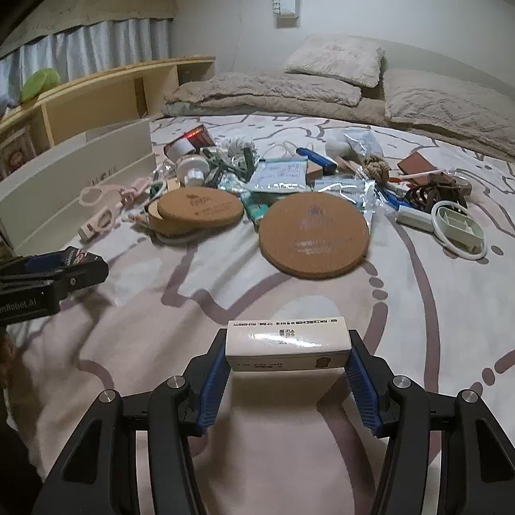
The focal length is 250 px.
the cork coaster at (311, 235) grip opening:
9.6 centimetres
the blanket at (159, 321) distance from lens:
15.5 centimetres
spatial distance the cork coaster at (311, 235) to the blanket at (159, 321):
14.0 centimetres
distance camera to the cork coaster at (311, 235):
20.8 centimetres
